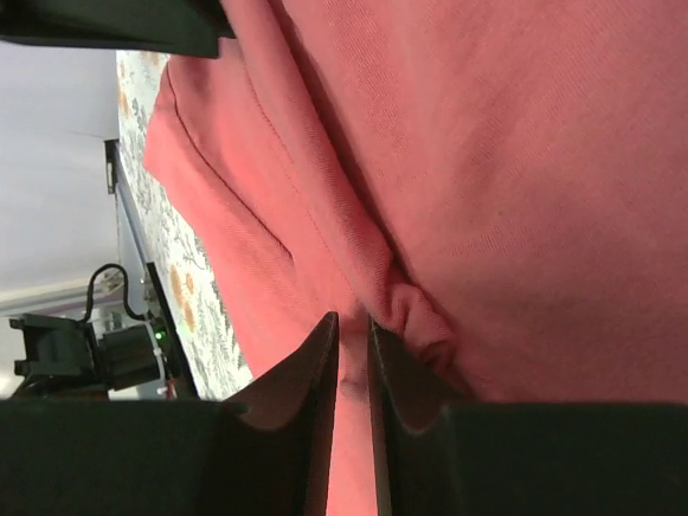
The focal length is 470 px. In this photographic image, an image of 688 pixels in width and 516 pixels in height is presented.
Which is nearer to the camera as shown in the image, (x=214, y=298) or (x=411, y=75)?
(x=411, y=75)

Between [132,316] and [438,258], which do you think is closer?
[438,258]

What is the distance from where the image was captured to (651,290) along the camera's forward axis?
7.9 centimetres

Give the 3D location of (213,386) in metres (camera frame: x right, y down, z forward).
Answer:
(-0.105, 0.104, 0.378)

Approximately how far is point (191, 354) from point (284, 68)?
1.118 feet

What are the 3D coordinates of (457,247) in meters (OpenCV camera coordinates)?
(0.028, -0.002, 0.112)

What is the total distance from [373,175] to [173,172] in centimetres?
15.6

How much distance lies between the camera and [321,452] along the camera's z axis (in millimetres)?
92

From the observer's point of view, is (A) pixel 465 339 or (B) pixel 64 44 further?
(B) pixel 64 44

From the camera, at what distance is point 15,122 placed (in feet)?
1.828

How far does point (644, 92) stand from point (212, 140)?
189 millimetres

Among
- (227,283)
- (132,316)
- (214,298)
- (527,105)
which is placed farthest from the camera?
(132,316)

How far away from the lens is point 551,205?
0.091 meters

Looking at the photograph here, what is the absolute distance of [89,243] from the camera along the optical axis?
2.457ft

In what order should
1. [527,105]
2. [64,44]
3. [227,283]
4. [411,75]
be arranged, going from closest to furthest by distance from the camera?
[527,105] < [411,75] < [64,44] < [227,283]

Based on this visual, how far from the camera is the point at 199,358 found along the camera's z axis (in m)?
0.406

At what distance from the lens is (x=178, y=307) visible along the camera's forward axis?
44.3cm

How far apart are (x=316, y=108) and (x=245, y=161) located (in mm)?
62

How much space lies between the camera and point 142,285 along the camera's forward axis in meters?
0.621

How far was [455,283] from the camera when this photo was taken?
115 millimetres

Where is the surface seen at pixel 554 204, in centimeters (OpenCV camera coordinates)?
(4.2, -1.1, 9.1)

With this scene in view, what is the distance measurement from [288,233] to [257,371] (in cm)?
8.6

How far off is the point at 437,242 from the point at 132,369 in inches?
17.24
